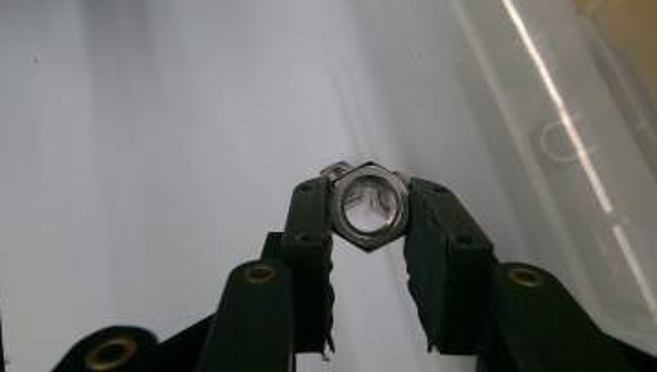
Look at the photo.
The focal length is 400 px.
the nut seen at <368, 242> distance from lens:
9.8 cm.
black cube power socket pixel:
Can't see any black cube power socket.
